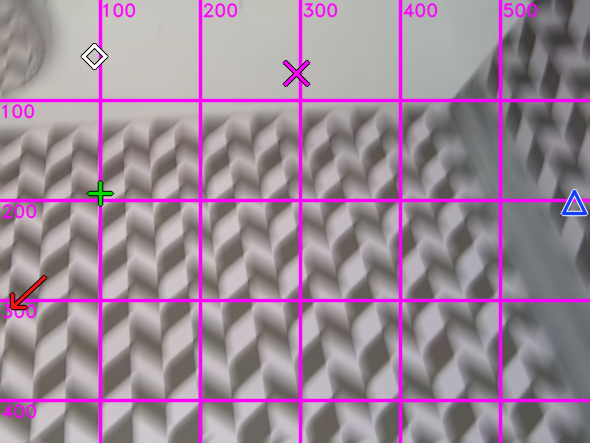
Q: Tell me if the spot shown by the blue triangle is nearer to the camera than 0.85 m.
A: yes
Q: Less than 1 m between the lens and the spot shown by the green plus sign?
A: yes
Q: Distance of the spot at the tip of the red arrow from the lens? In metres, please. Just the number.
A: 0.377
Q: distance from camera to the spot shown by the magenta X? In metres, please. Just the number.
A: 0.415
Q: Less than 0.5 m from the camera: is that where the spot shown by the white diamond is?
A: yes
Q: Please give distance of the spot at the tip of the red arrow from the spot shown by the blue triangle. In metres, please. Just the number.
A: 0.448
